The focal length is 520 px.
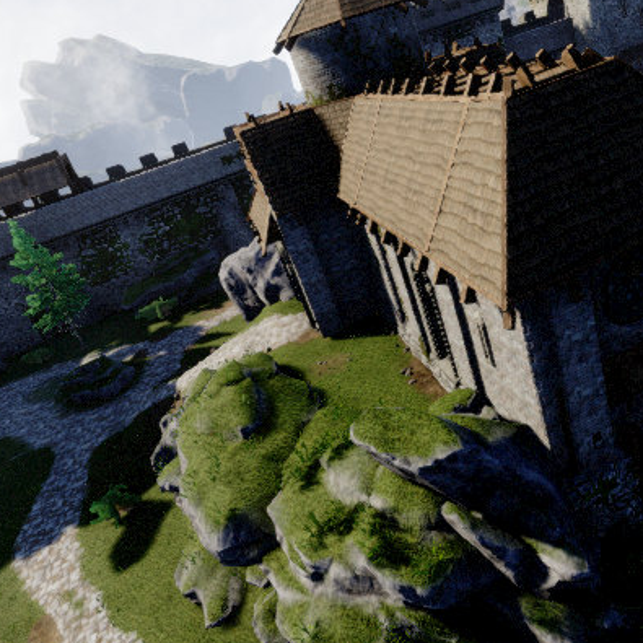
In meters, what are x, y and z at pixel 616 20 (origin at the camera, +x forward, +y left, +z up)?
(45.83, -29.58, 30.21)

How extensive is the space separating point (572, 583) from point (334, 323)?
13676mm

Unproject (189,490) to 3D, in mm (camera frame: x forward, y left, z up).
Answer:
(17736, 3980, -5111)

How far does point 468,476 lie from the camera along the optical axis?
449 inches

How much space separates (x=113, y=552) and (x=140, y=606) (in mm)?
3418

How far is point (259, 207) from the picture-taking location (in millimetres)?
23458

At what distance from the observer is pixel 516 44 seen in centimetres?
4740

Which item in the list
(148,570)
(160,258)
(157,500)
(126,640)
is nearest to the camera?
(126,640)

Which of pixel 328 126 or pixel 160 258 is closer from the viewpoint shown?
pixel 328 126

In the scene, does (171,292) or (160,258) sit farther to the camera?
(160,258)

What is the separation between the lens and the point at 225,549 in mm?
15747

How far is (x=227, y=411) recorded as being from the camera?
60.7 feet

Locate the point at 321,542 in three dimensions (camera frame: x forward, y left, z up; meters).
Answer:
(13.48, -0.10, -5.21)

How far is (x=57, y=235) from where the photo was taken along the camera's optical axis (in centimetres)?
4546

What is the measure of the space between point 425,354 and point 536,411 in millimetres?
7127

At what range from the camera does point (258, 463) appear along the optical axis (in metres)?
16.9

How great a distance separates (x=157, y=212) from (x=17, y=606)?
31544 mm

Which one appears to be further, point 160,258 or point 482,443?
point 160,258

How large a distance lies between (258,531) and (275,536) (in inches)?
20.4

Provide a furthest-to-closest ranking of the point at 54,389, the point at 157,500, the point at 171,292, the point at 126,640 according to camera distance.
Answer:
the point at 171,292
the point at 54,389
the point at 157,500
the point at 126,640

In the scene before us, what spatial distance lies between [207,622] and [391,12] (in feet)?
72.1

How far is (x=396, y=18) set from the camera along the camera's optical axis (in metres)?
18.7

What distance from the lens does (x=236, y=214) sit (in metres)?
48.0
